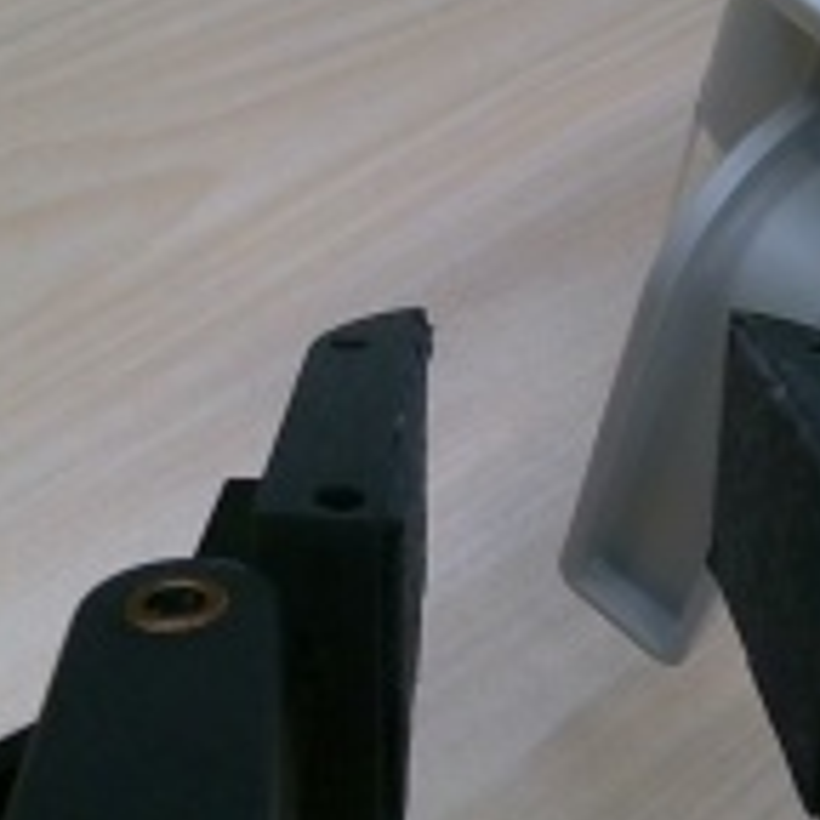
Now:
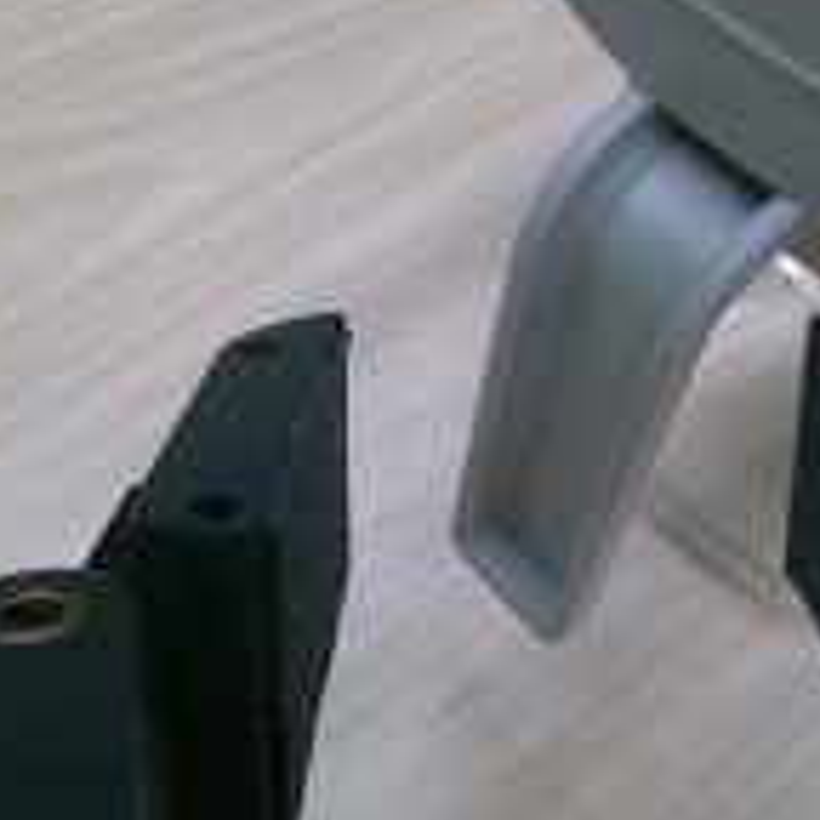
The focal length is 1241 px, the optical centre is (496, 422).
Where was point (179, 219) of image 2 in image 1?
[235, 217]
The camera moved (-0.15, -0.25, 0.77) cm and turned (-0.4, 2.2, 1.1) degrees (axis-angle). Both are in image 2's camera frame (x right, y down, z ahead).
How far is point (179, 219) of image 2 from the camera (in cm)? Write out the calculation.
Match in image 1: (235, 217)
Lens distortion: small
With the camera's turn undone = (235, 217) rotated by (0.4, -2.2, -1.1) degrees = (180, 212)
Disparity in y = 212 - 219 = -7 px, too small to triangulate
Depth ~ 23.3 cm
